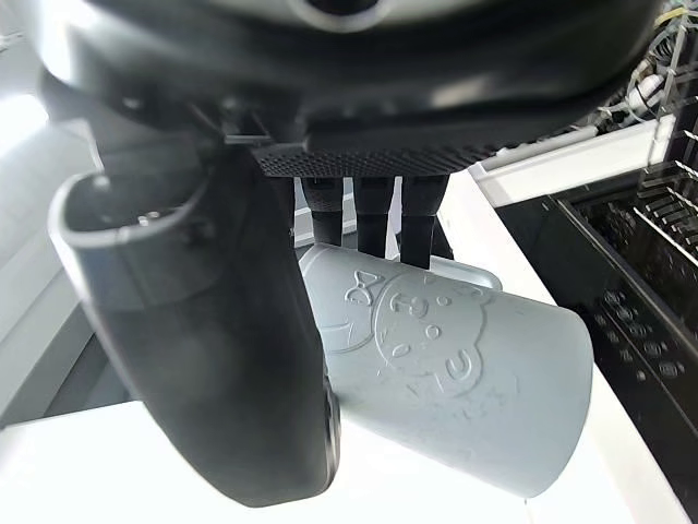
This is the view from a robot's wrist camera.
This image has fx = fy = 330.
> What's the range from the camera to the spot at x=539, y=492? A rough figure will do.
The spot at x=539, y=492 sits about 92 millimeters away.
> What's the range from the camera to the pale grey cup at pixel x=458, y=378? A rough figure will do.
The pale grey cup at pixel x=458, y=378 sits about 93 millimeters away.
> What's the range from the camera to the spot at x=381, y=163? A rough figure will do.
The spot at x=381, y=163 sits about 80 millimeters away.
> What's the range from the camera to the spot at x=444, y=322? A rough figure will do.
The spot at x=444, y=322 sits about 100 millimeters away.
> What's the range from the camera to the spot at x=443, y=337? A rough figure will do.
The spot at x=443, y=337 sits about 98 millimeters away.
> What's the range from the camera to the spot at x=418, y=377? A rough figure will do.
The spot at x=418, y=377 sits about 94 millimeters away.
